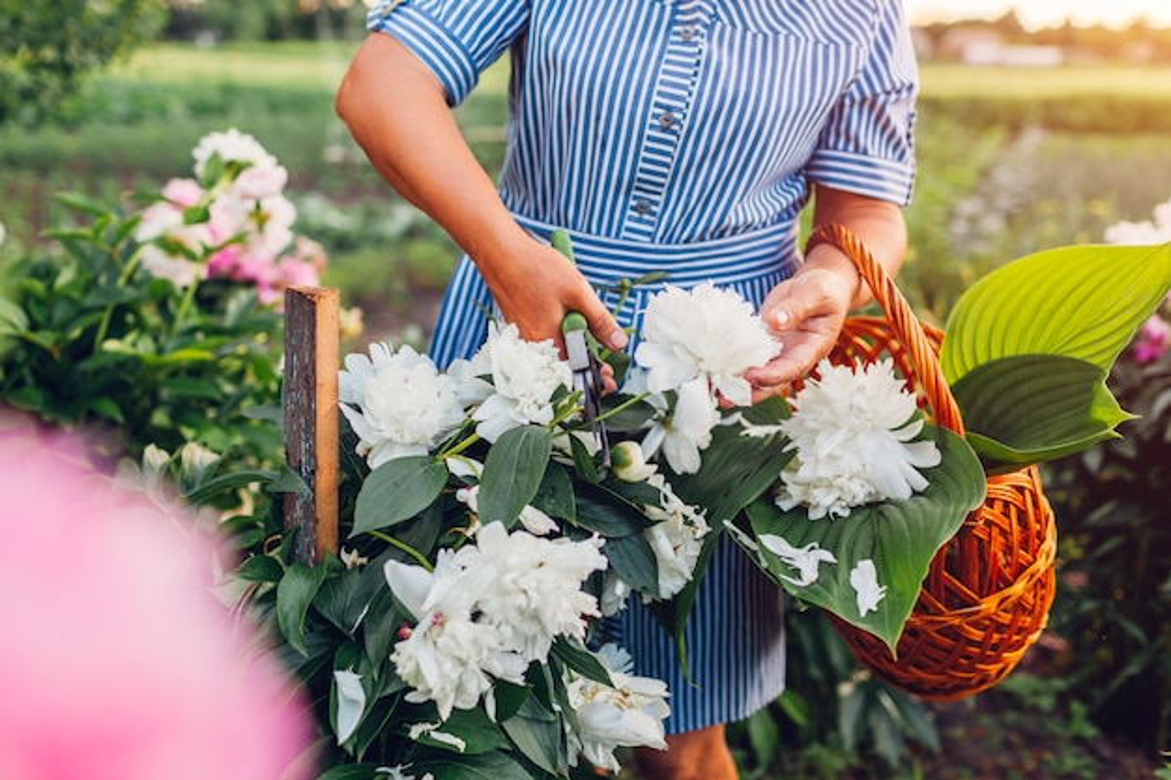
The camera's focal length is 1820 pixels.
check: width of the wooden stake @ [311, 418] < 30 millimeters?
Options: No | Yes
No
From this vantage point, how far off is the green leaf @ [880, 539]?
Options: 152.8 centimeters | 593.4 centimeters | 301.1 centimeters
152.8 centimeters
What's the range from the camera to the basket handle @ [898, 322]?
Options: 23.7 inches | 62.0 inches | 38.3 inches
62.0 inches
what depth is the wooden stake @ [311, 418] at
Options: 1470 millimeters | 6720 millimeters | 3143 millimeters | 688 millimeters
1470 millimeters
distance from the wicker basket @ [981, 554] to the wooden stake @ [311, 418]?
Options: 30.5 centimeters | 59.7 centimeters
59.7 centimeters
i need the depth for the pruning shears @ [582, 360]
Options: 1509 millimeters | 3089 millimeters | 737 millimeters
1509 millimeters
